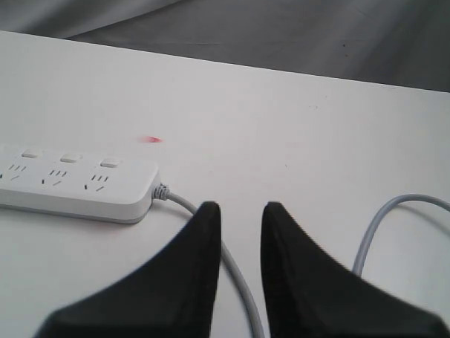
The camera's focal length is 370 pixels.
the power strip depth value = 351 mm
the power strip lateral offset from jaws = left by 141 mm
